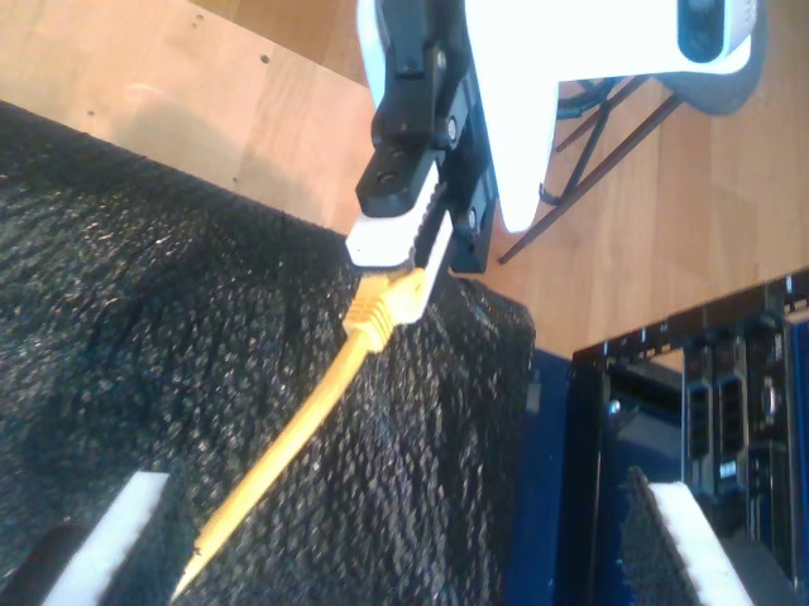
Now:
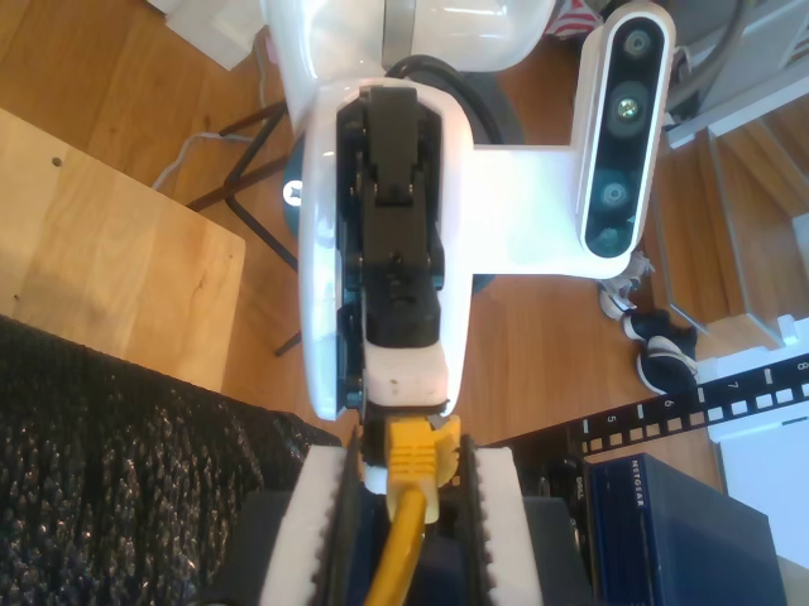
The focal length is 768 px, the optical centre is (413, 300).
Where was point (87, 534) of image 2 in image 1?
[289, 370]
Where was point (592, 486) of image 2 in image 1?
[792, 342]
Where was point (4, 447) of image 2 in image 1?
[216, 293]
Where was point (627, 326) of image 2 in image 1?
out of view
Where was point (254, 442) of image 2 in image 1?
[438, 302]
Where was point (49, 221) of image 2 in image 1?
[260, 112]
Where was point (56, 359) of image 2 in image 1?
[258, 221]
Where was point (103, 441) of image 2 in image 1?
[300, 292]
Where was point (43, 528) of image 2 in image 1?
[251, 362]
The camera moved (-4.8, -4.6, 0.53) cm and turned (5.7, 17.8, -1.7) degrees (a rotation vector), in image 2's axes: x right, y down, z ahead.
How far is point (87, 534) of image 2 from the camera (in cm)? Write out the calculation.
Match in image 1: (289, 370)
Lens distortion: small
With the camera's turn undone = (289, 370) rotated by (-5.7, -17.8, 1.7) degrees = (14, 453)
Disparity in y = 453 - 534 = -81 px
Pixels from centre = 453 - 300 = 153 px
Depth = (focal length * move down - pixels from centre * move ahead) / disparity = (768 * (-4.6) - 153 * 0.53) / (-81) = (-3532.8 - 81.09) / (-81) = -3613.89 / (-81) = 44.6 cm
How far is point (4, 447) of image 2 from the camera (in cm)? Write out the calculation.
Match in image 1: (216, 293)
Lens distortion: small
With the camera's turn undone = (216, 293) rotated by (-5.7, -17.8, 1.7) degrees = (-73, 364)
Disparity in y = 364 - 447 = -83 px
Pixels from centre = 364 - 300 = 64 px
Depth = (focal length * move down - pixels from centre * move ahead) / disparity = (768 * (-4.6) - 64 * 0.53) / (-83) = (-3532.8 - 33.92) / (-83) = -3566.72 / (-83) = 43.0 cm
